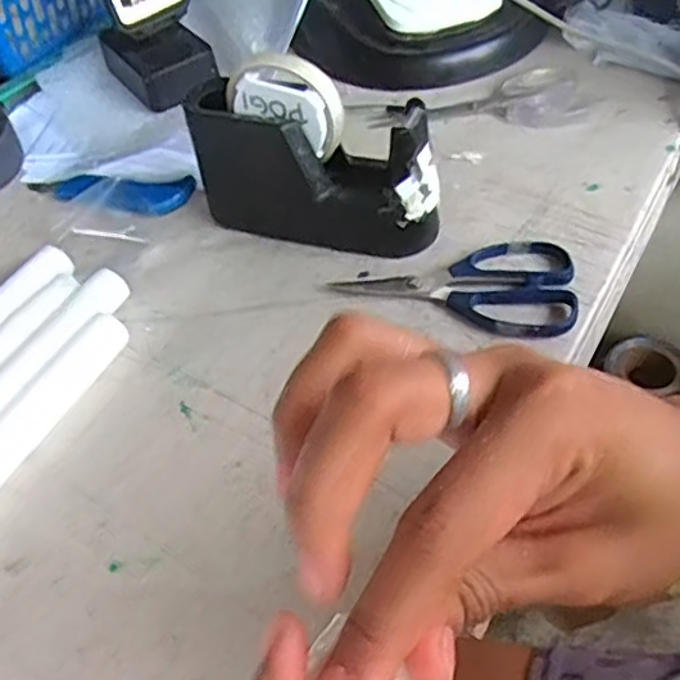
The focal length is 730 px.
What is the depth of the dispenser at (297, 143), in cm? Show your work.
Endpoints: (195, 155), (433, 157)
True size ≈ 17.2 cm
Size in the image = √((433 - 195)² + (157 - 155)²) = 238 px
Depth = focal length × true size / size in the image = 730 × 17.2 / 238 = 52.8 cm
